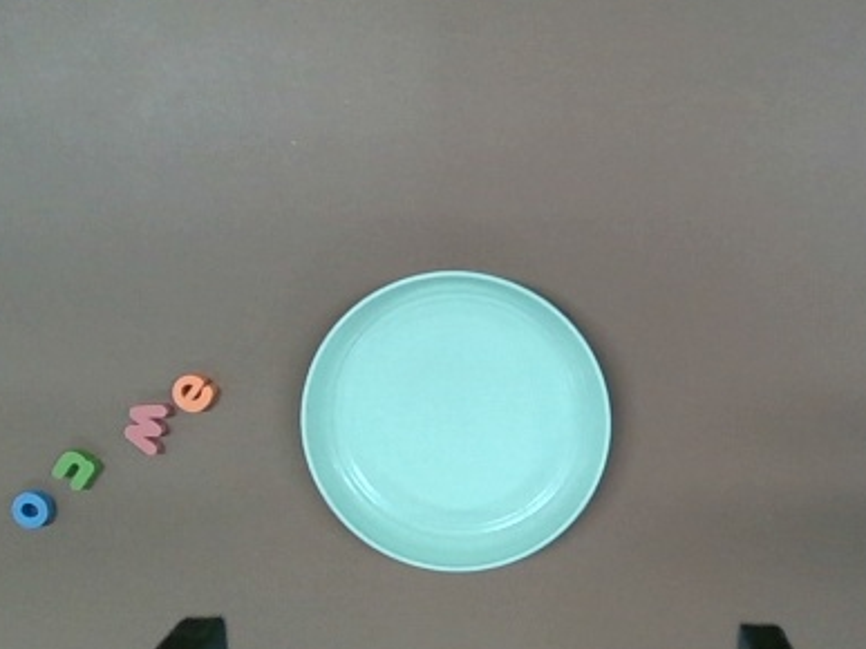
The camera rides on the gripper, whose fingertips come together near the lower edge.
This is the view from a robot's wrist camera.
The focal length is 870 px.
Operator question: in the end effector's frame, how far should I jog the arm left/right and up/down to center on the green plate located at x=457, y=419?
Left 0.045m, down 0.049m

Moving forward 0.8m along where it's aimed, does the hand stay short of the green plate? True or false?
False

